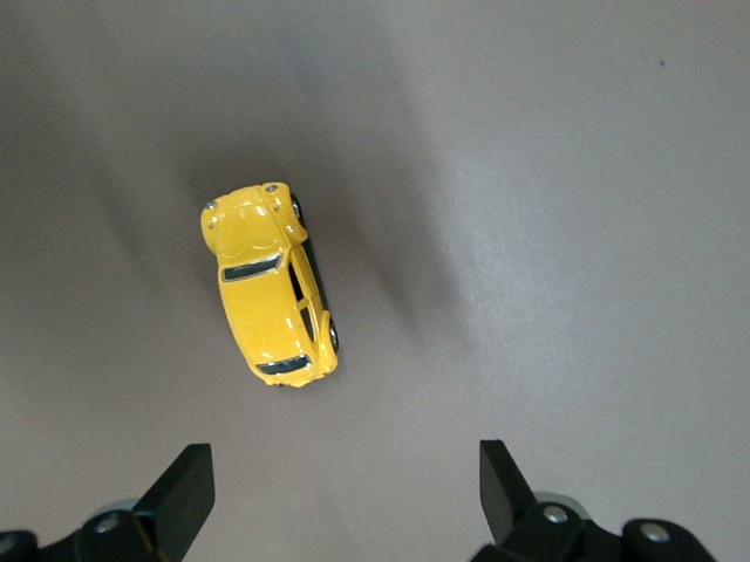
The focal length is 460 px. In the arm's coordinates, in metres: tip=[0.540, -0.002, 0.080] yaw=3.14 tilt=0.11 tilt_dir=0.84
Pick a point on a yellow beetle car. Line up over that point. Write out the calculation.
Yellow beetle car: at (253, 231)
Going straight down, the gripper lands at: (367, 362)
Error right in the picture ≈ -0.048 m
Error up in the picture ≈ 0.074 m
Picture right, in the arm's axes = (cos(yaw), sin(yaw)) = (cos(3.14), sin(3.14)) = (-1.000, 0.002)
Picture up, in the arm's axes = (-sin(yaw), cos(yaw)) = (-0.002, -1.000)
Move = error right × picture right + error up × picture up = -0.048 × (-1.000, 0.002) + 0.074 × (-0.002, -1.000) = (0.048, -0.074) m
New position = tip + move = (0.540, -0.002) + (0.048, -0.074) = (0.588, -0.076) m
Length of the move = √(0.048² + (-0.074)²) = 0.088 m
Lined up before moving (within 0.02 m)? 0.088 ≥ 0.02, so no
